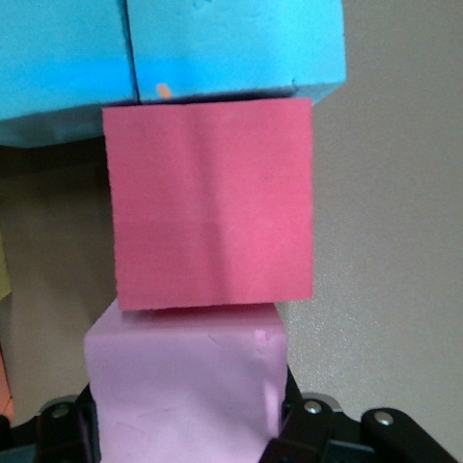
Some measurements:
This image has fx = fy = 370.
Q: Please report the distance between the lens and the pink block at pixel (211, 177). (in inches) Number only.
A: 4.3
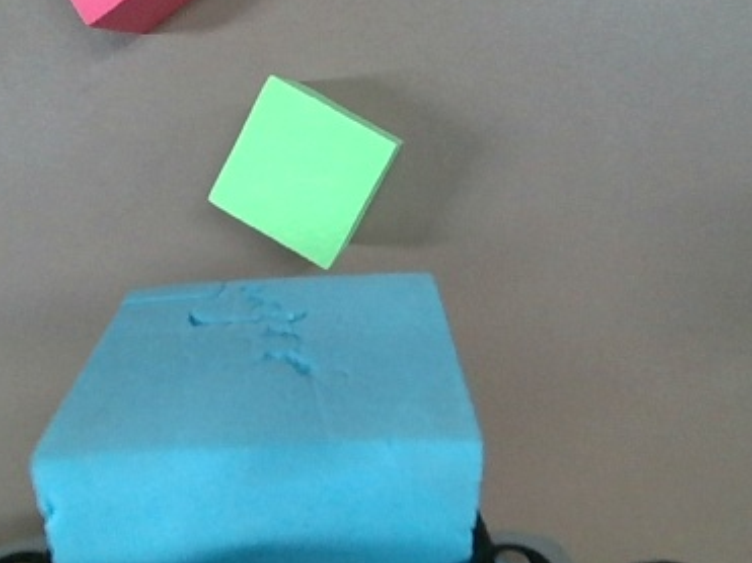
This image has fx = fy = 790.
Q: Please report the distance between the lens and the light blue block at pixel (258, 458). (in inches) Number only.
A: 4.1
